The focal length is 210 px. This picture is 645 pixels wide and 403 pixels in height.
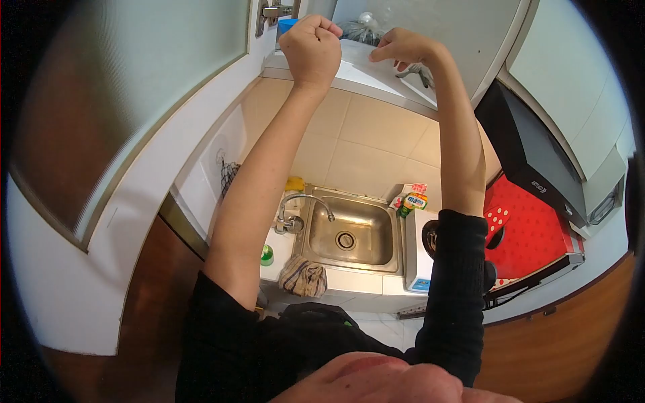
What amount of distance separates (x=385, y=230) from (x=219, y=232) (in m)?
0.896

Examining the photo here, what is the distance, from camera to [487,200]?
820 millimetres

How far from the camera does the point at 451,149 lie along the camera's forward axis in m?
0.249

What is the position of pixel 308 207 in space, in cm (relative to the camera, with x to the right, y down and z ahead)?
(-7.1, 1.6, 93.0)

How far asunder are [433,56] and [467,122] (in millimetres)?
102

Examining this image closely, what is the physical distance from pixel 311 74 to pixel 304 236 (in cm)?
72.4

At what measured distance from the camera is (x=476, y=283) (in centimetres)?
19.4

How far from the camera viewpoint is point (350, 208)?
1.073 metres

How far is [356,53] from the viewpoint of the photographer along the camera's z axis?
0.306 metres

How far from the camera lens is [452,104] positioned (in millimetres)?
217

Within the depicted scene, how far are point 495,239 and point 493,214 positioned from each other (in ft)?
0.426

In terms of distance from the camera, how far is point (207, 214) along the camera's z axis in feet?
0.915

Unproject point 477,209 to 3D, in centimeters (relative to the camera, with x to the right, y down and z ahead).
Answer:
(22.2, 0.8, 23.8)

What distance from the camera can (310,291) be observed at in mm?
713

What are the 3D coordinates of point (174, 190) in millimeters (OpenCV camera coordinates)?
(-173, -16, 194)

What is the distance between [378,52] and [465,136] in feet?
0.600

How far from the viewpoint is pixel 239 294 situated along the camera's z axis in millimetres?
210
